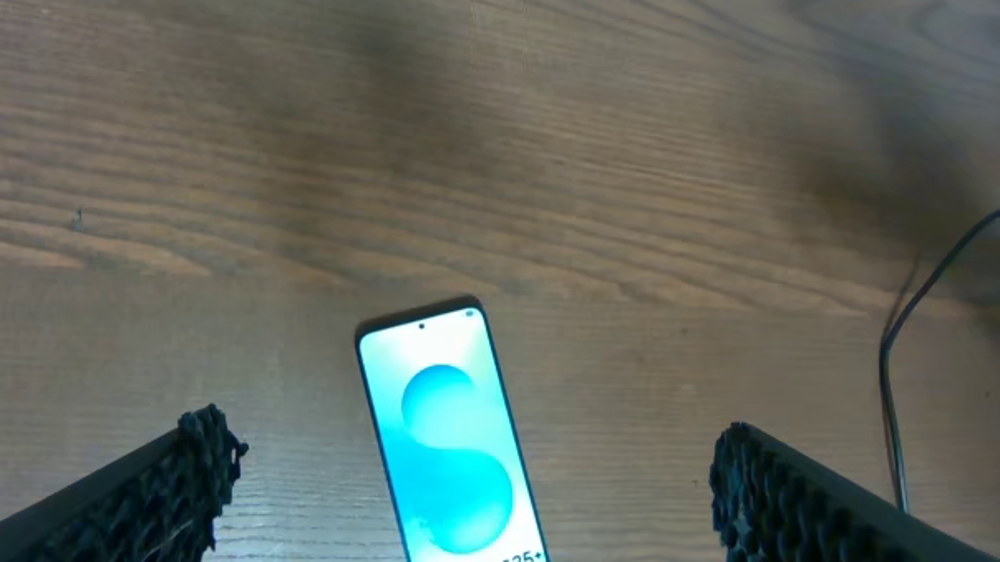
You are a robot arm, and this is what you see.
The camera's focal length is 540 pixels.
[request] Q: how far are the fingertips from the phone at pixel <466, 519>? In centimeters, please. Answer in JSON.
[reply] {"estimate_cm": 22.1}
